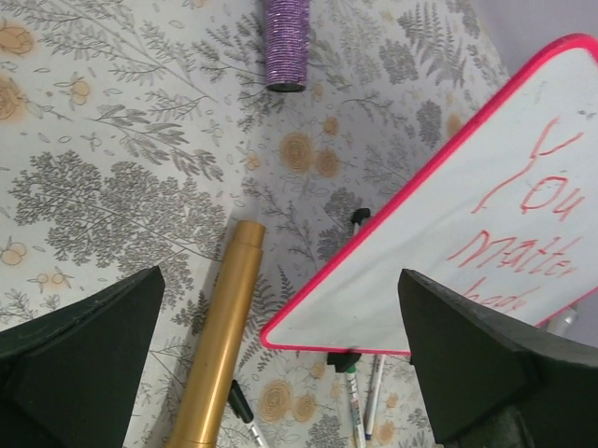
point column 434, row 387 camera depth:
4 in.
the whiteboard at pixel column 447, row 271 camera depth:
13 in.
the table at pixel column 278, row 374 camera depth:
15 in.
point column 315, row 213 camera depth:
16 in.
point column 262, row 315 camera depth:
14 in.
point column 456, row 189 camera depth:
10 in.
